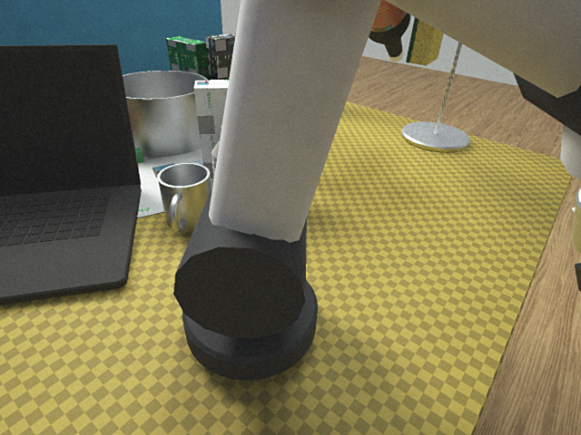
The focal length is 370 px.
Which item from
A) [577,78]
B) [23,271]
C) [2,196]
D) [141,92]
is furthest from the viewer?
[141,92]

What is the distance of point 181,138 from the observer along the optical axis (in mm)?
725

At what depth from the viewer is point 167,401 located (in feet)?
1.108

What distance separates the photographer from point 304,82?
0.724 feet

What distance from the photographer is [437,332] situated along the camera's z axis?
410mm

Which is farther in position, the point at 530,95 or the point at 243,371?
the point at 243,371

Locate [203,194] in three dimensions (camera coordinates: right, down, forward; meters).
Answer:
(-0.122, -0.032, 0.520)

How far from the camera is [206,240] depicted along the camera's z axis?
0.949 feet

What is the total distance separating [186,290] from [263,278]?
0.066 metres

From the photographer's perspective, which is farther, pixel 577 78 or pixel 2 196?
pixel 2 196

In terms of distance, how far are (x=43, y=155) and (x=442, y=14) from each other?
59.5 cm

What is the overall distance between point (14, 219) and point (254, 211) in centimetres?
44.5

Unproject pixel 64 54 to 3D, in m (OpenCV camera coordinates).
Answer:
(-0.329, -0.237, 0.539)

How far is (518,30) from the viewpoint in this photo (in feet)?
0.639

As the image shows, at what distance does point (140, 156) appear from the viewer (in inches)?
27.58

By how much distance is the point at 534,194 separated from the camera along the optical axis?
0.664 metres

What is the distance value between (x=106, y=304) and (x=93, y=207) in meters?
0.196
